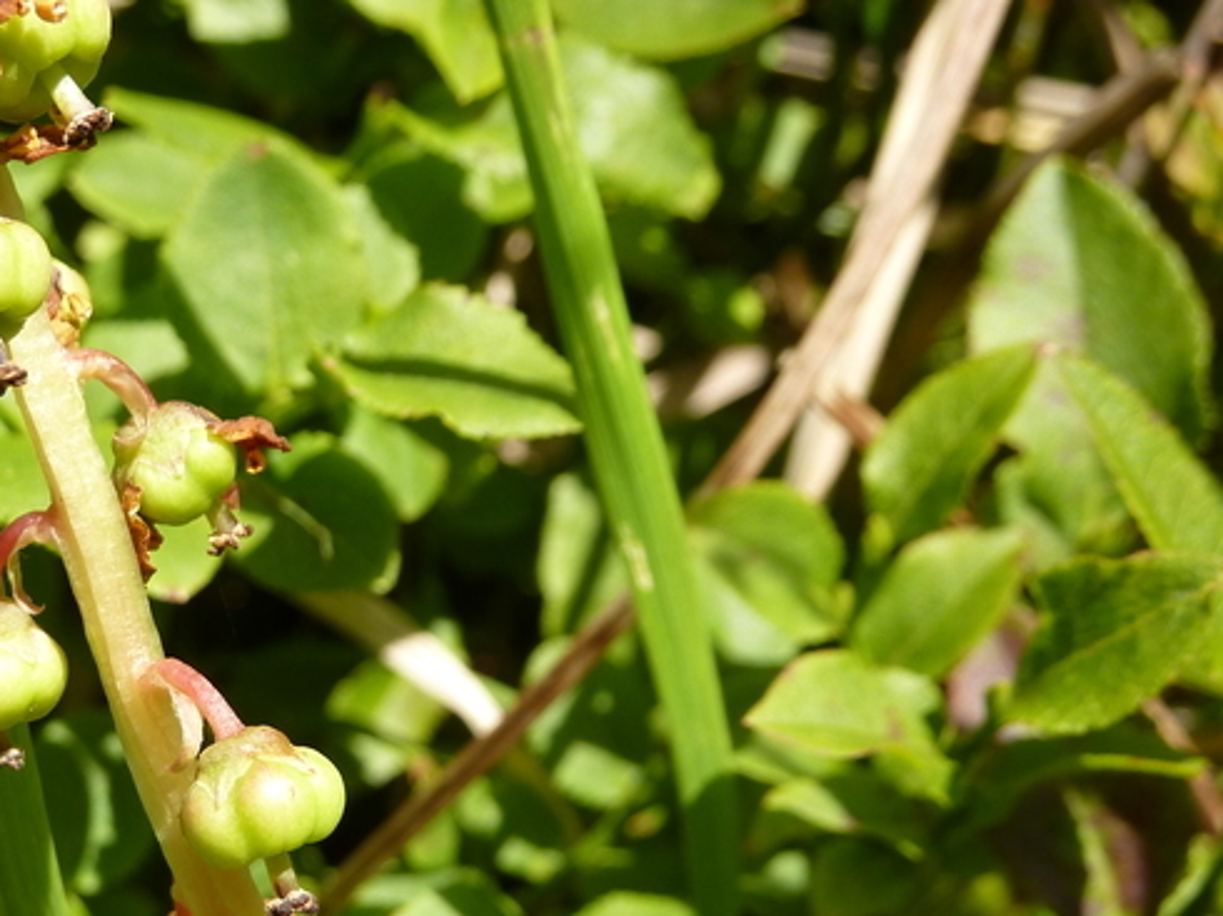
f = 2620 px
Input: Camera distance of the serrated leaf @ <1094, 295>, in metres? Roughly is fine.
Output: 0.11 m
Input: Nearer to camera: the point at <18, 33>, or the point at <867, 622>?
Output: the point at <18, 33>
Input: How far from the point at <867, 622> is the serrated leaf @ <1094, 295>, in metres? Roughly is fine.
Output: 0.02 m
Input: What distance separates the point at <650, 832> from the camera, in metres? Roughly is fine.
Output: 0.11 m
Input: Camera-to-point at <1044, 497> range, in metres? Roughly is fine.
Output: 0.11 m
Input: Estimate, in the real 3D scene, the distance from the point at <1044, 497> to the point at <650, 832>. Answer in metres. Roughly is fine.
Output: 0.02 m
